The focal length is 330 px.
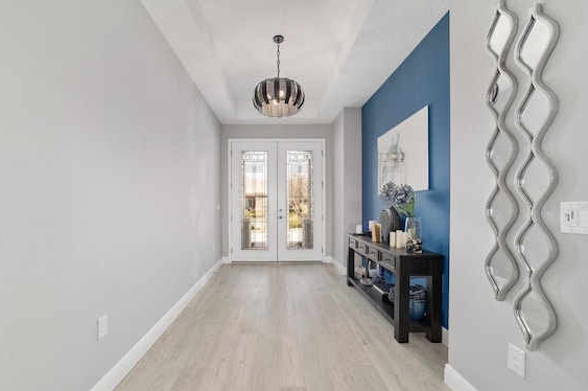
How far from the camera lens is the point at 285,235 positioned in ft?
19.8

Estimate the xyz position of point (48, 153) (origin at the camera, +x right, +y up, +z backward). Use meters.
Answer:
(-1.06, 0.18, -1.39)

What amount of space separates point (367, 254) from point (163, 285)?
2.12 metres

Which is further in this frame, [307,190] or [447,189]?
[307,190]

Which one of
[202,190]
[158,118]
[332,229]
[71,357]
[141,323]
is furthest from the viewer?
[332,229]

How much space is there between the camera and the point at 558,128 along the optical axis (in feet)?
4.27

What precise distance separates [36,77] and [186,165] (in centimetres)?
231

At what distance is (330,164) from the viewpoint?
603cm

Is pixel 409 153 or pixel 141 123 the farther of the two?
pixel 409 153

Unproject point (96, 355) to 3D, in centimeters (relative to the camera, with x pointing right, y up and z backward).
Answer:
(-107, -87, -172)

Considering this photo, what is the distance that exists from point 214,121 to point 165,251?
9.79 feet

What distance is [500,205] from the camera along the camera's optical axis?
1599mm

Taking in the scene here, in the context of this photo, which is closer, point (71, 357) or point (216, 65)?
point (71, 357)

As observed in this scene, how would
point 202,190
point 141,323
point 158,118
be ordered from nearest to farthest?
1. point 141,323
2. point 158,118
3. point 202,190

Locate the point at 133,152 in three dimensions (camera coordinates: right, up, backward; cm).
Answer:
(-112, 30, -225)

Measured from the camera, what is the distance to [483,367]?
5.55 ft

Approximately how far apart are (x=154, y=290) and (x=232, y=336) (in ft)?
2.41

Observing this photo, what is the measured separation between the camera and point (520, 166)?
4.72 ft

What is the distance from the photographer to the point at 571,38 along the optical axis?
49.5 inches

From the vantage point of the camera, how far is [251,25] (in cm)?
324

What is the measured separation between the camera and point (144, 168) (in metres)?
2.44

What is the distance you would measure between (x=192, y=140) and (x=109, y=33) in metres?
2.00

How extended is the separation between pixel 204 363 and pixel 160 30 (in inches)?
103
